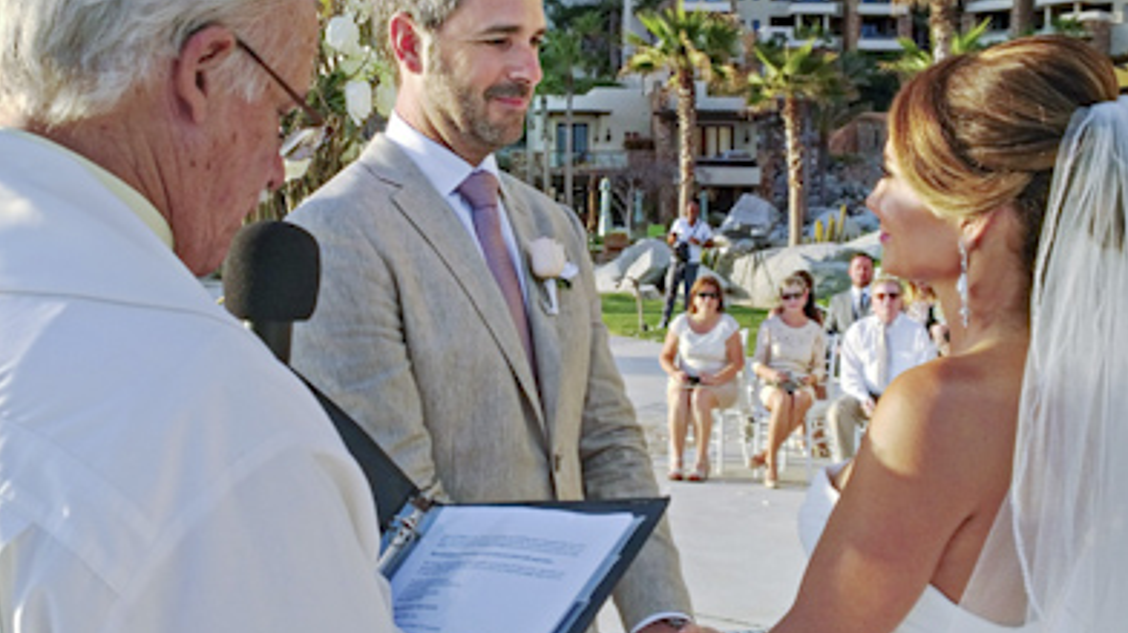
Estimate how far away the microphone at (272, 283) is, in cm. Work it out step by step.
Edge pixels: (284, 221), (284, 363)
Physical size across the view ≈ 19.3 cm
Size in pixels = 363 - 221 = 142 px
Focal length ≈ 1320 px
Depth = focal length · physical size / size in pixels = 1320 · 19.3 / 142 = 179.4 cm
